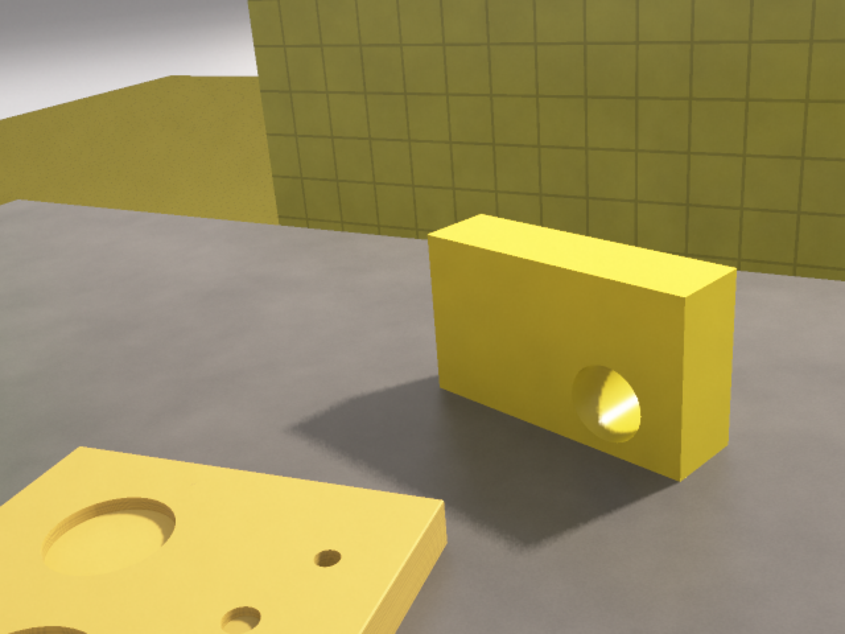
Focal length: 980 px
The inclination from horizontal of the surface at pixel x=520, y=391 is 90 deg.
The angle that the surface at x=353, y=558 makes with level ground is 0 deg.
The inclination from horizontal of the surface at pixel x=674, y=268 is 0 deg.
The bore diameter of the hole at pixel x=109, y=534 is 4cm.
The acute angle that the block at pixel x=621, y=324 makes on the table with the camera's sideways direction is 46 deg.
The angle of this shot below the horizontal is 23 deg.
